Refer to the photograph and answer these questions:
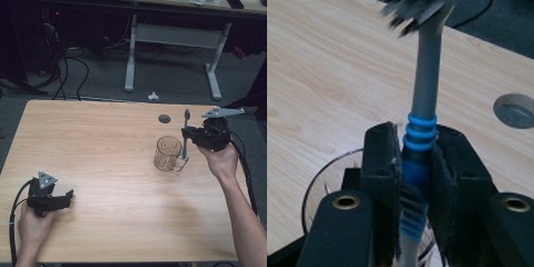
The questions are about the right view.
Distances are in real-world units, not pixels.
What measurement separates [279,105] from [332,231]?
32.4 cm

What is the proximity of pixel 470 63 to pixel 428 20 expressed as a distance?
0.335 m

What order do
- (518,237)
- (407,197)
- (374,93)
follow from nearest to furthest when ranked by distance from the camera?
(518,237), (407,197), (374,93)

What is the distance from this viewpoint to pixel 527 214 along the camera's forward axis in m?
0.069

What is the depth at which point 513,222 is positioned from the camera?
6.6cm

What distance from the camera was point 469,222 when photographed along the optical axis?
78mm

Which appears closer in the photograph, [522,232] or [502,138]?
[522,232]

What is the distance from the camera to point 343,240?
60 mm

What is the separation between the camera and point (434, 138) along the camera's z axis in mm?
95

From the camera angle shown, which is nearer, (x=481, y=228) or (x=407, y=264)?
(x=481, y=228)

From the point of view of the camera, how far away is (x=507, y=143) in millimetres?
327

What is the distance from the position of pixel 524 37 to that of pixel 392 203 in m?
1.576

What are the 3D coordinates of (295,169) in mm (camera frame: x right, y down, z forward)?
(-101, 34, 310)

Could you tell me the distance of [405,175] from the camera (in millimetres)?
97

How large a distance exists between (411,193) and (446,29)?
37.8cm

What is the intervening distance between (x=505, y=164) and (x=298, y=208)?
194mm

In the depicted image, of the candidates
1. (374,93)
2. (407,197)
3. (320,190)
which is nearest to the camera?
(407,197)

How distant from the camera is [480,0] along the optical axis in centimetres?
166.4

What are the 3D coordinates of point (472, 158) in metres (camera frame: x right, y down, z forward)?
(0.018, 0.006, 0.085)

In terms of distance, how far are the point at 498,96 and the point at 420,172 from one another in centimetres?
29.2

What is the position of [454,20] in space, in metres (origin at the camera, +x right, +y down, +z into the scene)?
(0.251, -0.529, 1.570)

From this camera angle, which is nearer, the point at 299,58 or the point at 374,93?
the point at 374,93

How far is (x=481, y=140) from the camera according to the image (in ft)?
1.081
